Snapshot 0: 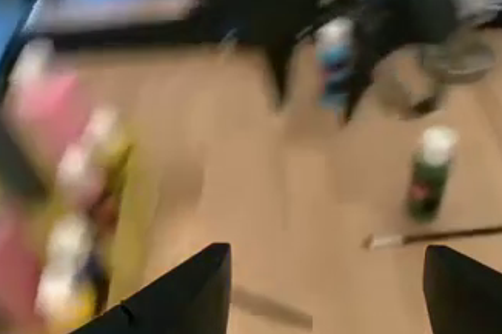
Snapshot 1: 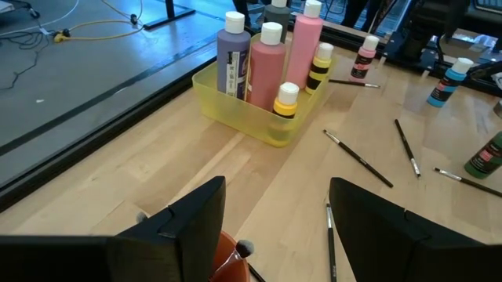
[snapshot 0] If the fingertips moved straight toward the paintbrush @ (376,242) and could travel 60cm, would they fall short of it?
No.
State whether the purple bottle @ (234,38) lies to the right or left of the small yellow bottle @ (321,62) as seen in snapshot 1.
Left.
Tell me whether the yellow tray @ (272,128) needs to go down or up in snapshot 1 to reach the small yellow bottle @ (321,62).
Up.
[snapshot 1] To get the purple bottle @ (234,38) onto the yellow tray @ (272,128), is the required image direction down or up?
Down.
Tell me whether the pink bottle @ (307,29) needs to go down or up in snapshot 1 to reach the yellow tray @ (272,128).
Down.
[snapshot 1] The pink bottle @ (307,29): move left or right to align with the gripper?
Left.
